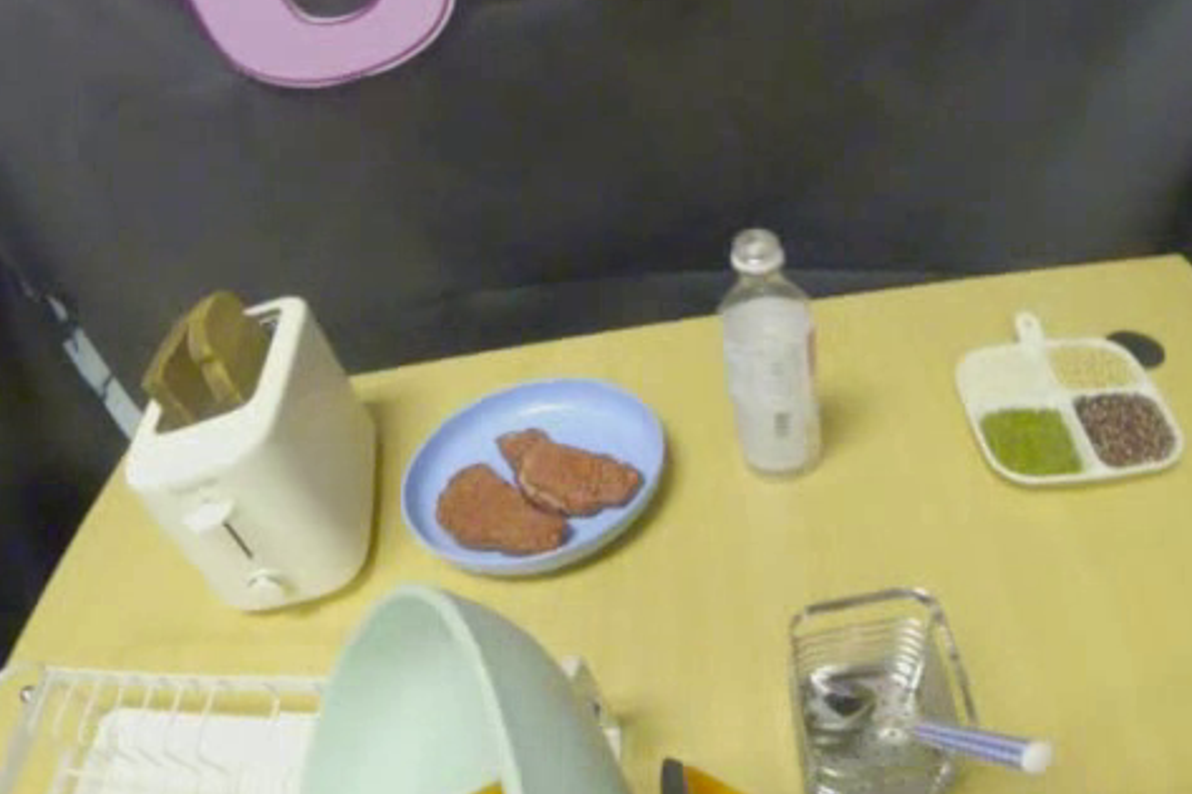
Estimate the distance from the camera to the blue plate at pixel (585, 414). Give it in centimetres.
65.5cm
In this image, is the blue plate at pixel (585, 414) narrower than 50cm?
yep
